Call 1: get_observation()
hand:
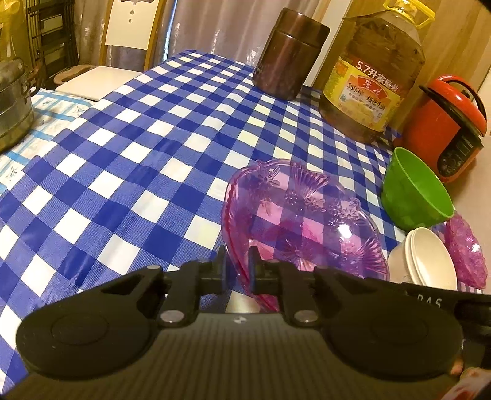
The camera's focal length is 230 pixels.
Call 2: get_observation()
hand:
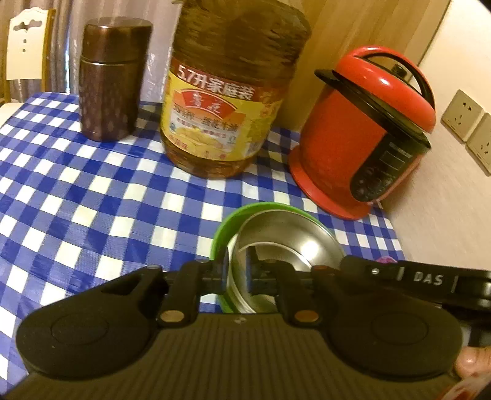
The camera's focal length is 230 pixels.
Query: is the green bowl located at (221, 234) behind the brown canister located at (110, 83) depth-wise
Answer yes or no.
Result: no
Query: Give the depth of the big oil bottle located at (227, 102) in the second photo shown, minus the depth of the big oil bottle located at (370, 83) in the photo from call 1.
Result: -94 mm
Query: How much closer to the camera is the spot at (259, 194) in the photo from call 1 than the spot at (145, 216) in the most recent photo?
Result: 37 mm
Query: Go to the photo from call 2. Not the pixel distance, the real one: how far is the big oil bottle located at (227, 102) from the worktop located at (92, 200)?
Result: 213 mm
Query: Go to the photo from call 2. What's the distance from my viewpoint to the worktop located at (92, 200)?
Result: 257 mm
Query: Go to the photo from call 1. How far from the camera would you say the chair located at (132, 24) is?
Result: 910 mm
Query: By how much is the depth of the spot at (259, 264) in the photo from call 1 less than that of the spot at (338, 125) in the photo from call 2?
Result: 197 mm
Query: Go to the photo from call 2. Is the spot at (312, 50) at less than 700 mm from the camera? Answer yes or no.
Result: yes
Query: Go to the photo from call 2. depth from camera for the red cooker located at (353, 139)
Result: 291 mm
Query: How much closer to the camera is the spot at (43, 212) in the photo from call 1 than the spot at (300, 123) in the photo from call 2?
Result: 348 mm
